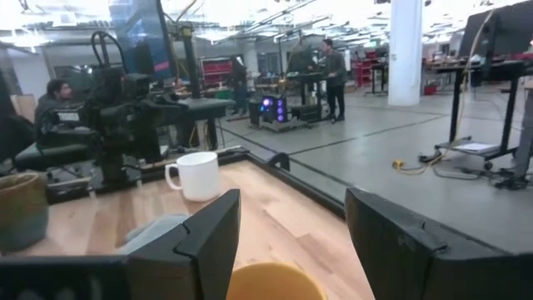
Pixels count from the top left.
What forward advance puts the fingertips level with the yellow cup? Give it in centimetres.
7.0 centimeters.
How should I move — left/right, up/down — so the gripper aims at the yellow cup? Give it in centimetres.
1.2 centimeters left, 11.7 centimeters down.
